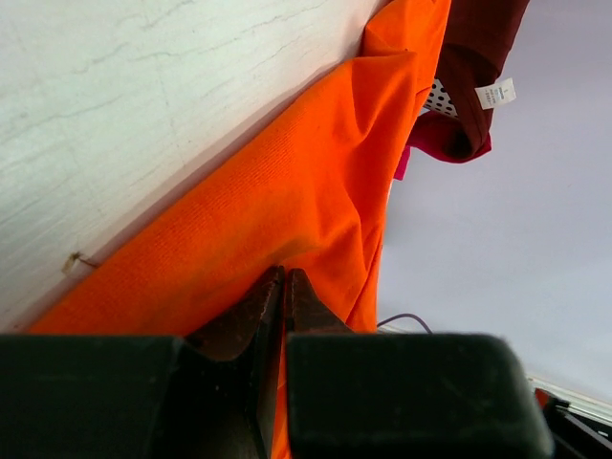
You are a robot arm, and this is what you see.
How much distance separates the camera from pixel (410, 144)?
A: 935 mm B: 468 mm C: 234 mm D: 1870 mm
B: 468 mm
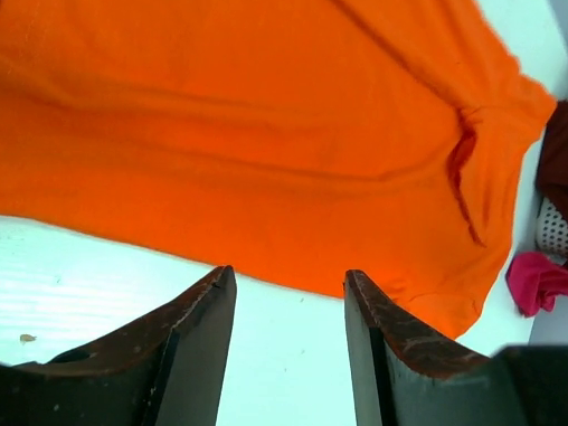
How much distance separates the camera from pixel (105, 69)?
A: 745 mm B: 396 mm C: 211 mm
C: 211 mm
